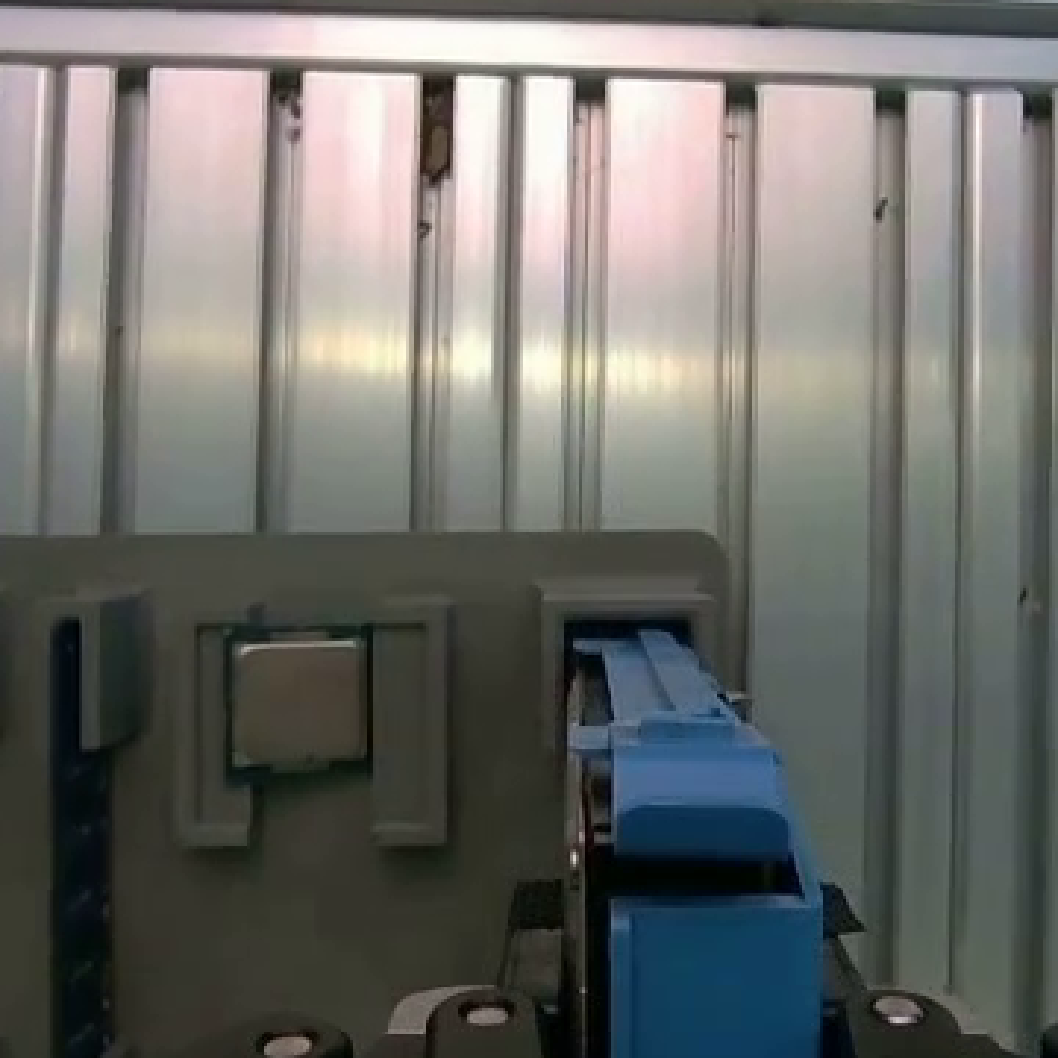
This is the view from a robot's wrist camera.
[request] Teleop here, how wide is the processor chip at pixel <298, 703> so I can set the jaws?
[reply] About 1.3 inches.
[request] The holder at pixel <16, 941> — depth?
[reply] Its depth is about 11.3 inches.
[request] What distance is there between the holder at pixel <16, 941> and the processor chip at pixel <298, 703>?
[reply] 3.7 inches
